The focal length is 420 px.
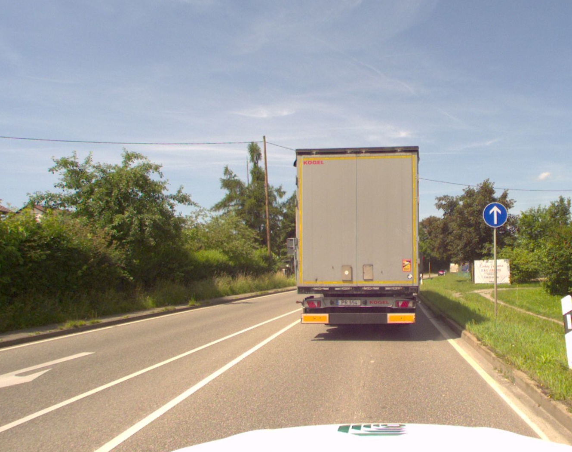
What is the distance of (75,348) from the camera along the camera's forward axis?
29.2 feet

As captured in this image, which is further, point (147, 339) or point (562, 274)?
point (562, 274)

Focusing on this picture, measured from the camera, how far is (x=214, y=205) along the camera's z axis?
141ft

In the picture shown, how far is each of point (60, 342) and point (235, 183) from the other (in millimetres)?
32799

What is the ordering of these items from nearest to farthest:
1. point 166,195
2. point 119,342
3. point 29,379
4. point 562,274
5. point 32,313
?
point 29,379 → point 119,342 → point 32,313 → point 562,274 → point 166,195

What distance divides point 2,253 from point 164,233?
306 inches

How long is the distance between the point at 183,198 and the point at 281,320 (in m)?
8.47

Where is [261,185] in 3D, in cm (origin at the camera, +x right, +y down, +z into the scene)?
(-198, -374, 4174)

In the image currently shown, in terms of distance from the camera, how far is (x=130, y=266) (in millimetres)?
17160

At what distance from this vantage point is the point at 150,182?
18.4 m

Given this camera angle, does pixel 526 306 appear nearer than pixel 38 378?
No

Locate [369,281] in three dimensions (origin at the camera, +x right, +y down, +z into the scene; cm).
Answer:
(175, 113, 837)

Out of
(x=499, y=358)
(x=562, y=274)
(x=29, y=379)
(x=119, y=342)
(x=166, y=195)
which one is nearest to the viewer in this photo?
(x=499, y=358)

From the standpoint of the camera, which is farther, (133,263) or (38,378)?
(133,263)

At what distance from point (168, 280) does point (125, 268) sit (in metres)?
2.83

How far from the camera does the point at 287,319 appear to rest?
12.5 metres

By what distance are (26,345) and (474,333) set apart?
30.2 feet

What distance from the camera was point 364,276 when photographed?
8684mm

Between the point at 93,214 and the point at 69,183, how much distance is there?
7.61ft

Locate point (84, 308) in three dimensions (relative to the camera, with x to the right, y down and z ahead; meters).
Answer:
(-5.89, 2.51, 13.81)

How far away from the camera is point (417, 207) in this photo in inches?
326

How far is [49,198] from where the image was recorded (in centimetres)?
1864

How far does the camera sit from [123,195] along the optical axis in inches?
727
